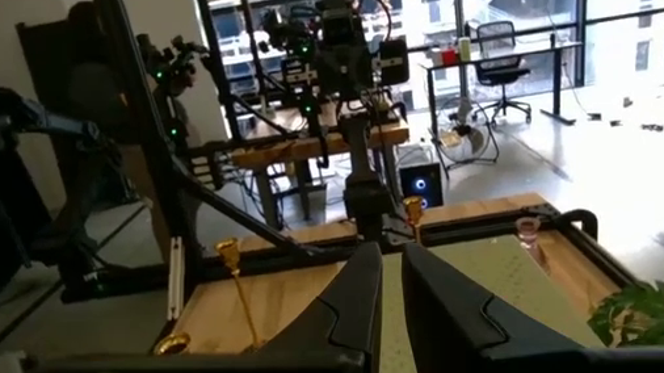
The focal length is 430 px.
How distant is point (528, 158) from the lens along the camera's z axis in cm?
351.0

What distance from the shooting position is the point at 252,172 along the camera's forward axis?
2094 millimetres

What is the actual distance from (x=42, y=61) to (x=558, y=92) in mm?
4556

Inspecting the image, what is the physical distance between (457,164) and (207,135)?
2194 millimetres

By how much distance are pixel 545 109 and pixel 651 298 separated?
4603 millimetres

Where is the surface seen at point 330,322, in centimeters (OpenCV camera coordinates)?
(0.0, 2.1, 6.6)

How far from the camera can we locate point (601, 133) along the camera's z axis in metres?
3.79

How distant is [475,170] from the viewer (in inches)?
136.61

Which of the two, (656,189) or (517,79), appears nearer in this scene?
(656,189)

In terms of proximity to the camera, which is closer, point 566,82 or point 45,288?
point 45,288

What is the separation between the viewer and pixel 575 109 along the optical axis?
14.301 ft

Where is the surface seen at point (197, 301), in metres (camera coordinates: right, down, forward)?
(-0.251, 0.216, 0.812)

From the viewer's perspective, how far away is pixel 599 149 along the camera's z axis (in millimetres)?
3442

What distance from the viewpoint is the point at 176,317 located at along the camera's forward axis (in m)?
0.77

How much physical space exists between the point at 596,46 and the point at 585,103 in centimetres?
56.2

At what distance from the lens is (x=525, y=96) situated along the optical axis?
4445mm

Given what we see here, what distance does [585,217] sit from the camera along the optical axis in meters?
0.79

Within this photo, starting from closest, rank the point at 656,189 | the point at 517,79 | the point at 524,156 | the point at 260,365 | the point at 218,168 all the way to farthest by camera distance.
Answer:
the point at 260,365, the point at 218,168, the point at 656,189, the point at 524,156, the point at 517,79

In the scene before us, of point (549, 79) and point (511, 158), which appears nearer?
point (511, 158)

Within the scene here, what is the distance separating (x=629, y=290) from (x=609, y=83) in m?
4.71

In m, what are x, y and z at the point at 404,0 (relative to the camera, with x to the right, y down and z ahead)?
(0.696, -1.761, 4.045)

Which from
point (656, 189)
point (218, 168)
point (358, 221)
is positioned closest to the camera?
point (358, 221)

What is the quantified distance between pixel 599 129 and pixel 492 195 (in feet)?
6.02
